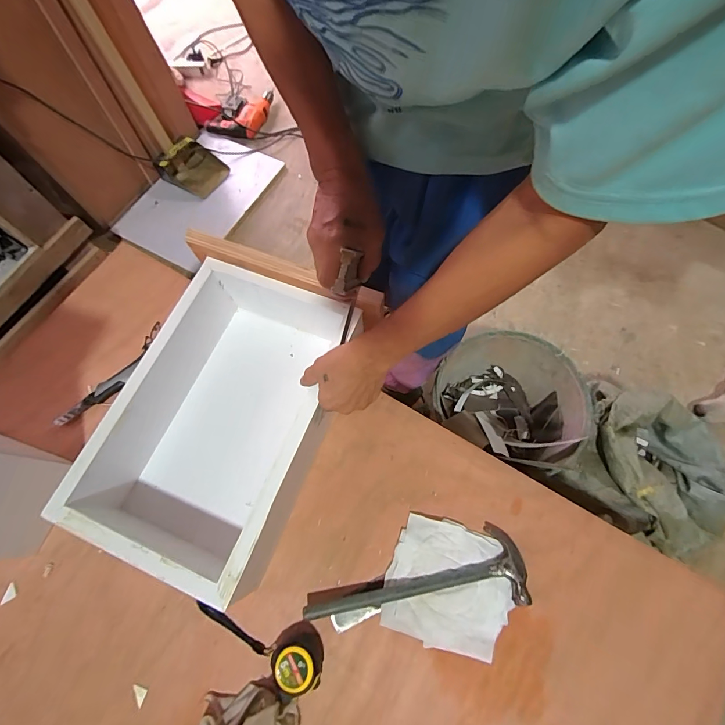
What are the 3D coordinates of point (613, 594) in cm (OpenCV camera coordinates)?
(34.3, 31.6, 53.2)

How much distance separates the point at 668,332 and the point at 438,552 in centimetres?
108.0

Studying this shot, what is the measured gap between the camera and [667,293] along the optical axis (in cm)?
122.7

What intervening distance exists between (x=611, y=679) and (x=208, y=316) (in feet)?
2.493

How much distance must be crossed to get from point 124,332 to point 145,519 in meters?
0.355

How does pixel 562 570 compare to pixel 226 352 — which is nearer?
pixel 562 570

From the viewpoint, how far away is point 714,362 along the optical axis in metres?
1.108

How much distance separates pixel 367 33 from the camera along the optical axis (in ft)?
0.759

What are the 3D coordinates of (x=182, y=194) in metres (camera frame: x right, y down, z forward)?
(-0.652, -0.606, 1.406)

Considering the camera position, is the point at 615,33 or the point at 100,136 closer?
the point at 615,33

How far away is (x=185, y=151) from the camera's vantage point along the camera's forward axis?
1.428m

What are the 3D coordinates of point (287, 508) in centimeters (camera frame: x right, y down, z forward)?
(-11.7, 22.6, 60.4)

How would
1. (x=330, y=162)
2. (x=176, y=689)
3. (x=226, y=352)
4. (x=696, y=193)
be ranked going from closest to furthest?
(x=696, y=193) → (x=330, y=162) → (x=176, y=689) → (x=226, y=352)

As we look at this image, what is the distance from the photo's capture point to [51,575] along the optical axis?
0.578 meters

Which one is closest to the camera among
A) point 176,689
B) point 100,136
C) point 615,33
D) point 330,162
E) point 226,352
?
point 615,33

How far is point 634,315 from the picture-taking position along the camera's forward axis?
119.8 centimetres

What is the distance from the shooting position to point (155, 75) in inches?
50.36

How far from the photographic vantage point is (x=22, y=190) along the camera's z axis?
97.0 centimetres

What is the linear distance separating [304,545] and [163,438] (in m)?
0.285

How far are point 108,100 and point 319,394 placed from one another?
127.7cm

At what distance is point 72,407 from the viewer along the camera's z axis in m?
0.668

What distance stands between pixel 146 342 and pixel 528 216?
25.93 inches

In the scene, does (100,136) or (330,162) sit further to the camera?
(100,136)
